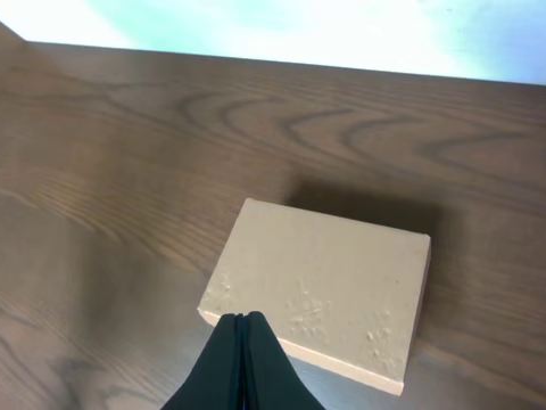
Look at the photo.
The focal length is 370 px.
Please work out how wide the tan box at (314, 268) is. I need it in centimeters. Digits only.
20.4
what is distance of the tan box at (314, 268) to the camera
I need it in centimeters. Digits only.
37.4
